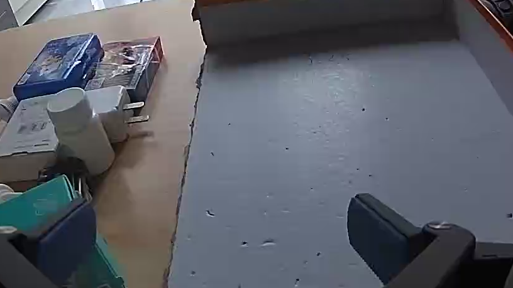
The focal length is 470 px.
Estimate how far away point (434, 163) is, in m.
0.25
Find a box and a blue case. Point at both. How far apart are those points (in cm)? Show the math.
Box: pixel (132, 63), depth ≈ 39.3 cm
Blue case: pixel (66, 63), depth ≈ 39.4 cm
Gap in the image plane ≈ 6.0 cm
Depth gap = 39.4 - 39.3 = 0.1 cm
Distance = sqrt(gap in the image plane^2 + depth gap^2) = sqrt(6.0^2 + 0.1^2) = 6.0 cm
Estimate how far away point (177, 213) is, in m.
0.27
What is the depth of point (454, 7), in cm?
35.3
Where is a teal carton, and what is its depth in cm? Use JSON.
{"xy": [97, 281], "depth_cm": 21.3}
